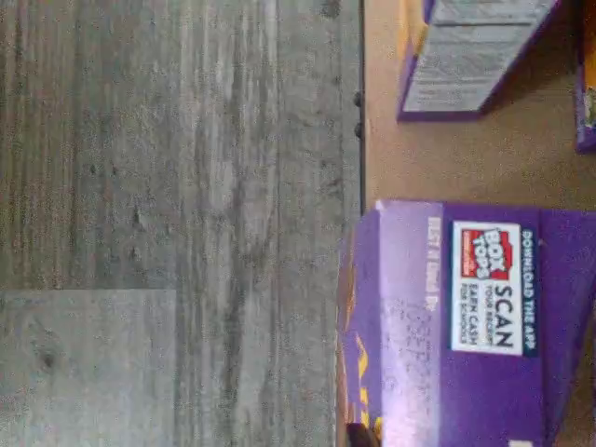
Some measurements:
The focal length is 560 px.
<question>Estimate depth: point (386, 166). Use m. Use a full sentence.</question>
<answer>Point (386, 166) sits 0.341 m from the camera.</answer>
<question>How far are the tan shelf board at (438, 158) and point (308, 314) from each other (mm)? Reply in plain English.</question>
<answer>Straight-line distance, the tan shelf board at (438, 158) to point (308, 314): 146 mm.</answer>
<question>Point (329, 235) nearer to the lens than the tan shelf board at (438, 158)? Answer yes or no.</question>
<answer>No.</answer>
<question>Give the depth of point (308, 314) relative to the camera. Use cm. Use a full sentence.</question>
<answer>The camera is separated from point (308, 314) by 40.6 cm.</answer>
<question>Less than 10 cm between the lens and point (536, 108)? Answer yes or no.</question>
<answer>No.</answer>
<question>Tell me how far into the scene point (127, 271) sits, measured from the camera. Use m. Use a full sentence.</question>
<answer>The camera sees point (127, 271) at a depth of 0.417 m.</answer>
